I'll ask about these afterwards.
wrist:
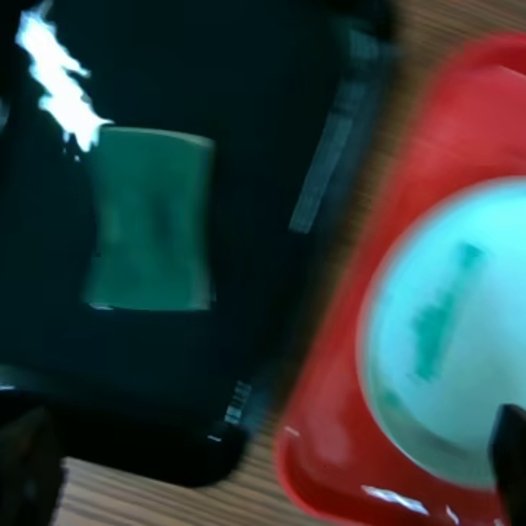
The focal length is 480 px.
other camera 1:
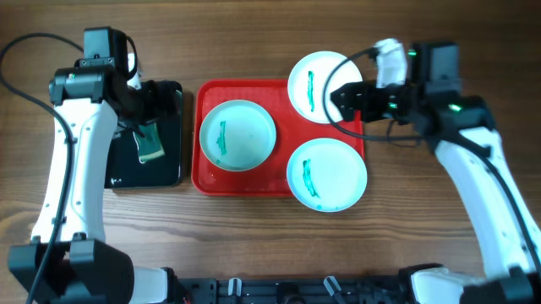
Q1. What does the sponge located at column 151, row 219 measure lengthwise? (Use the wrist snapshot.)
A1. ~9.8 cm.

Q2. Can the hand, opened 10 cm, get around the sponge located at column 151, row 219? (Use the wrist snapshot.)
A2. Yes.

